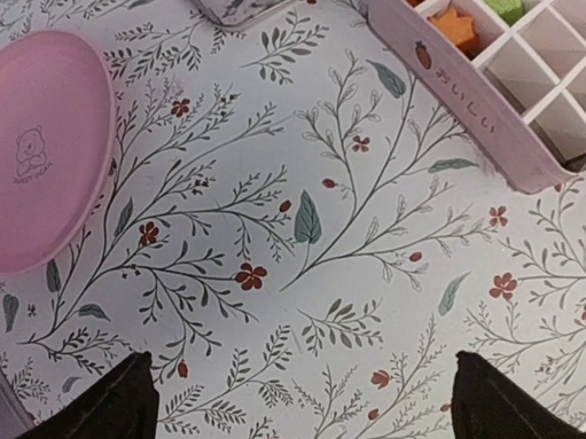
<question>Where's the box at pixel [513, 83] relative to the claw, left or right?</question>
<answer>Right.</answer>
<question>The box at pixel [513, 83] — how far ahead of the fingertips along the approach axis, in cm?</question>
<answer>17.7 cm.</answer>
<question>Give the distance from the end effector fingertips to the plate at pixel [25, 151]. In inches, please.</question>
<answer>11.5 in.</answer>
